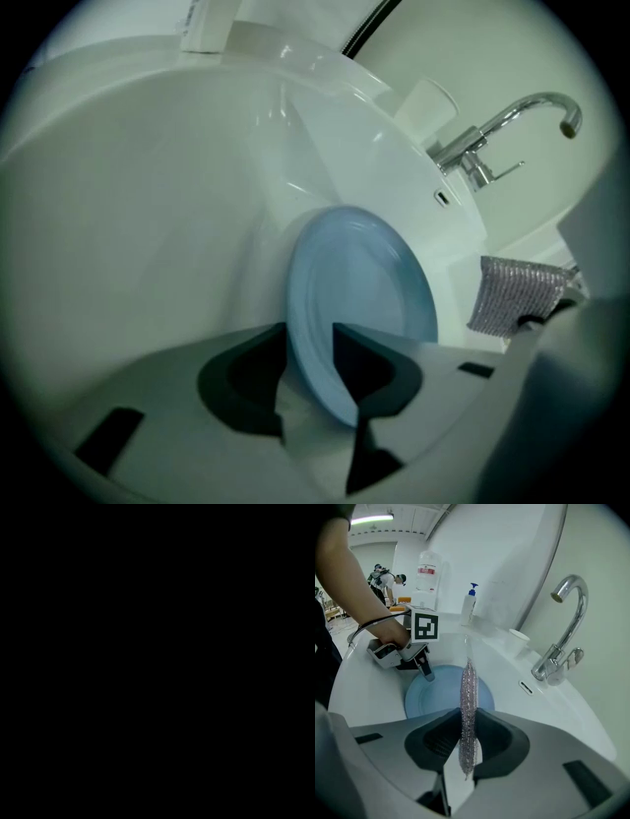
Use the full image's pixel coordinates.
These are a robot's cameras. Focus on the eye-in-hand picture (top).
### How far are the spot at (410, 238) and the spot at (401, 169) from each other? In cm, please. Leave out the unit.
15.3

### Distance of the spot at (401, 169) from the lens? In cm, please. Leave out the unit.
16.8

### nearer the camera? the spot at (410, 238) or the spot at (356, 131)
spot at (356, 131)

